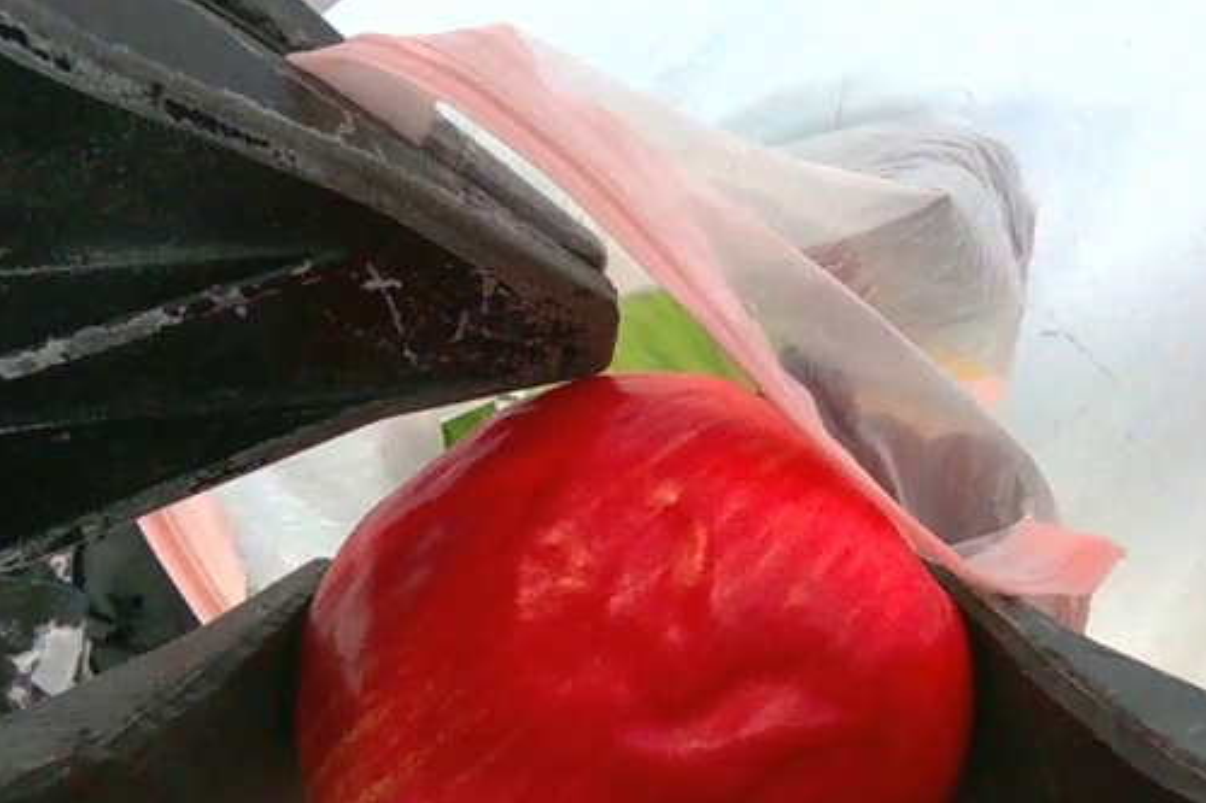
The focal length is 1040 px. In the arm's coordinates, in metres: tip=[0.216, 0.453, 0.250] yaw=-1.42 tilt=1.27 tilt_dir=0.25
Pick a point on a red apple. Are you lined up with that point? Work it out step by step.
Red apple: pixel (633, 693)
Where the gripper would land if lowered straight down: (634, 581)
Error right in the picture: about 0.014 m
Error up in the picture: about -0.023 m
Picture right, in the arm's axes = (cos(yaw), sin(yaw)) = (cos(-1.42), sin(-1.42)) = (0.150, -0.989)
Picture up, in the arm's axes = (-sin(yaw), cos(yaw)) = (0.989, 0.150)
Move = error right * picture right + error up * picture up = 0.014 * (0.150, -0.989) + (-0.023) * (0.989, 0.150) = (-0.021, -0.017) m
Target = tip + move = (0.216, 0.453) + (-0.021, -0.017) = (0.195, 0.436) m
Distance to move = sqrt((-0.021)^2 + (-0.017)^2) = 0.027 m
Lined up (within 0.02 m)? 0.027 >= 0.02, so no
